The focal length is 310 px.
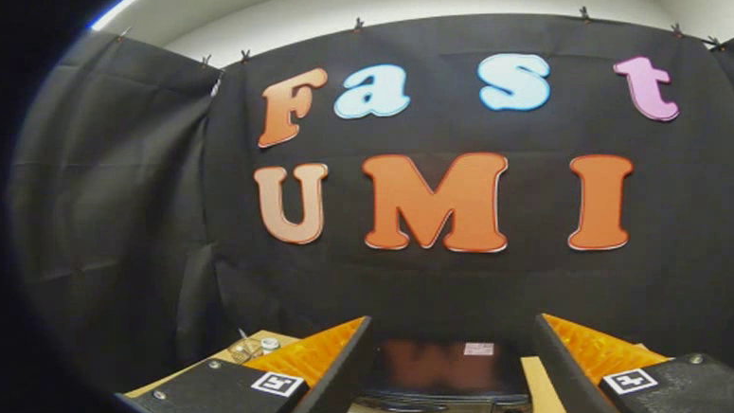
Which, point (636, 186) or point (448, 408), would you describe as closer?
point (448, 408)

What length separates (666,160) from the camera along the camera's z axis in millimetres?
500

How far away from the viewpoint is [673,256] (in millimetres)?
485

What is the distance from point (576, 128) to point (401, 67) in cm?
51.7

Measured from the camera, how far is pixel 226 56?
1.344m

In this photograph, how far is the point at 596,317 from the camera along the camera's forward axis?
57.3 centimetres

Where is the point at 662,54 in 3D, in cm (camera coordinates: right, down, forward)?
(80.0, -54.8, 48.0)

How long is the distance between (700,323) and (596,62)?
3.065 ft

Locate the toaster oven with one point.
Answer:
[444,396]

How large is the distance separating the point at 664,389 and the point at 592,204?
0.711m

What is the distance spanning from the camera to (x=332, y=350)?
11.5cm

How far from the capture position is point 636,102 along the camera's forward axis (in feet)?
1.752

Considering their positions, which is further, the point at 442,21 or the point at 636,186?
the point at 442,21

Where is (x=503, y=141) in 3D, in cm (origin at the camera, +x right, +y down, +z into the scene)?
(32.1, -18.5, 68.2)

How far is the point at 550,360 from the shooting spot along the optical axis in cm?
9.7

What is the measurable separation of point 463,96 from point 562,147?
29.3 cm

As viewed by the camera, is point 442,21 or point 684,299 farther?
point 442,21

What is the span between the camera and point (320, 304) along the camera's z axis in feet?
2.952
